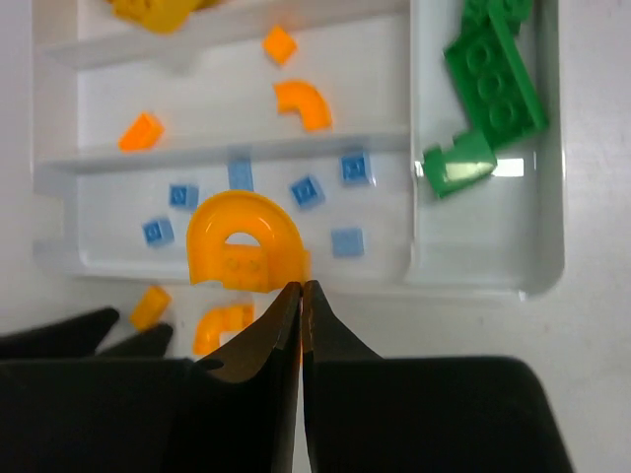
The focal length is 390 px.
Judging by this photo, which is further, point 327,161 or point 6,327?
point 6,327

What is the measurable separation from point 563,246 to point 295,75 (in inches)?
7.01

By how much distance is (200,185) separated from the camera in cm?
26.6

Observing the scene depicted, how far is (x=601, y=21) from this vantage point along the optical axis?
196 millimetres

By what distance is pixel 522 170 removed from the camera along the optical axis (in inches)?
8.11

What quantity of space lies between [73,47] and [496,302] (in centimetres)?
32.3

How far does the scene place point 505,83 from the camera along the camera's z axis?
0.189 meters

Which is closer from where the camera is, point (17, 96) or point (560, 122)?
point (560, 122)

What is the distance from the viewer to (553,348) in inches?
8.04

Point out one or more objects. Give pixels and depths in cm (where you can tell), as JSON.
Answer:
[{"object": "orange curve", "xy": [304, 103], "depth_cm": 23.3}, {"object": "orange arch", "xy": [237, 232]}, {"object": "blue bricks", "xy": [308, 190], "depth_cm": 22.9}]

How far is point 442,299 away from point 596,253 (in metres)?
0.081

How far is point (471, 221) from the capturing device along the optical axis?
214 mm

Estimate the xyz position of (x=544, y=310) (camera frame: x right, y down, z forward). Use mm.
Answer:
(121, 38, 205)

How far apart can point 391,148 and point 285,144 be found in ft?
0.197

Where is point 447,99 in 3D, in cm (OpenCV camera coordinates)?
(7.3, -7.9, 21.7)

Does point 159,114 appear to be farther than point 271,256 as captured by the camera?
Yes

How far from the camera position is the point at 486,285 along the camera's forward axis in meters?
0.213

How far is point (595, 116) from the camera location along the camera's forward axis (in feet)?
0.646
